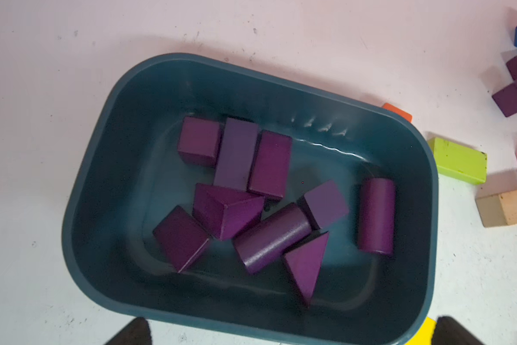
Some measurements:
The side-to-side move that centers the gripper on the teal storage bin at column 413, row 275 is 9.2 centimetres right.
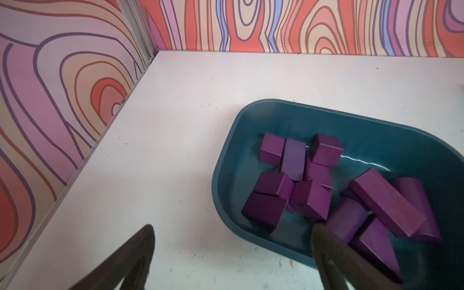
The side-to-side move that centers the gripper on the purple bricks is 8.4 centimetres right.
